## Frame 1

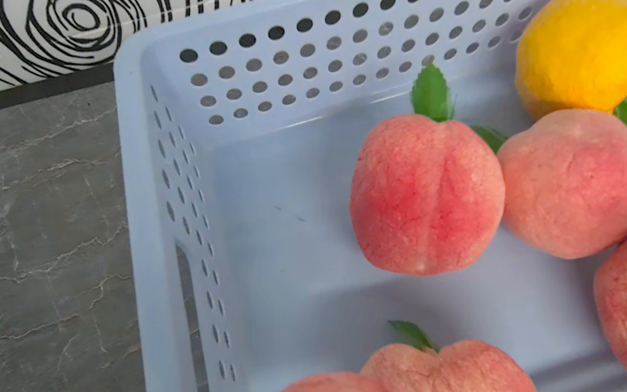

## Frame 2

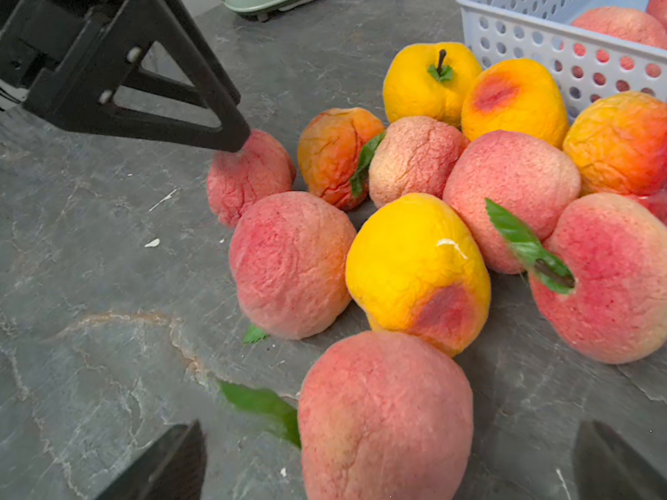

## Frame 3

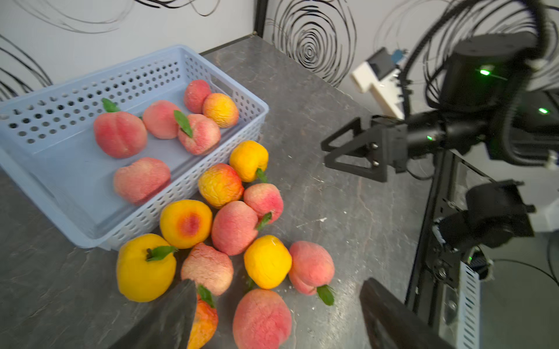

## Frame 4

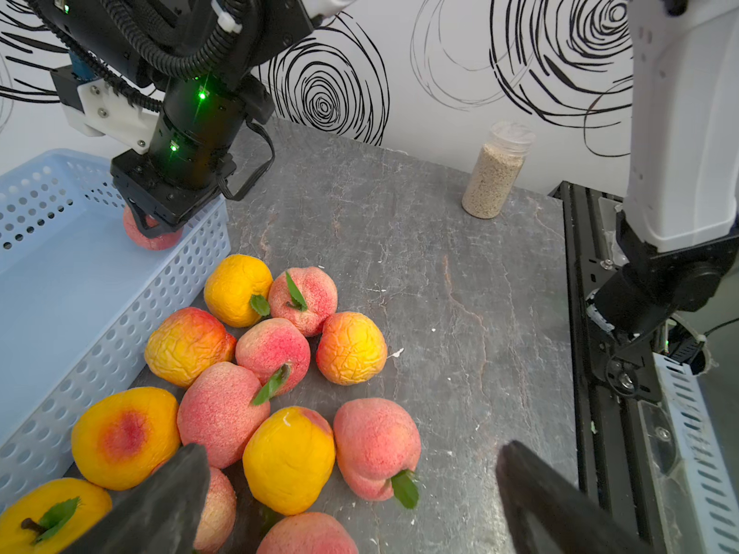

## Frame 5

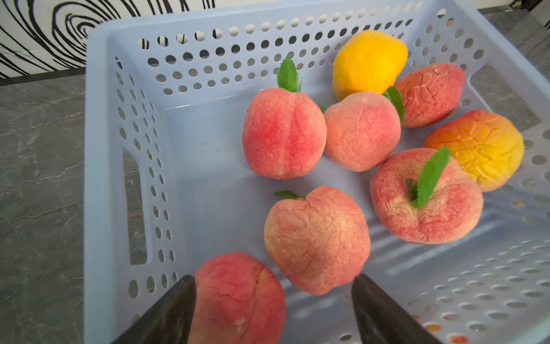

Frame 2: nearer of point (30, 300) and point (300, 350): Point (300, 350)
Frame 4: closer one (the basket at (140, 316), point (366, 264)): The basket at (140, 316)
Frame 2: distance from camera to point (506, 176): 20.1 cm
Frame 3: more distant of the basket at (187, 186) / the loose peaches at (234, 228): The basket
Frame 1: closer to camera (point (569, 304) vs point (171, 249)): Point (171, 249)
